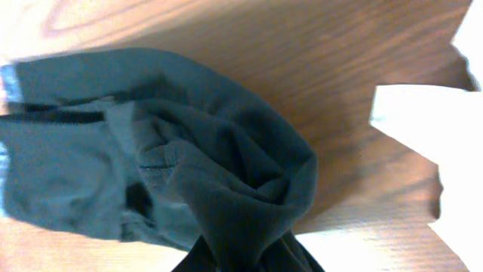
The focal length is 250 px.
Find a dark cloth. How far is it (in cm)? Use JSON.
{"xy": [108, 174], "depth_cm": 27.8}
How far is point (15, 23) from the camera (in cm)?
33.0
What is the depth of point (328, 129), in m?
0.191
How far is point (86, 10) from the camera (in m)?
0.278
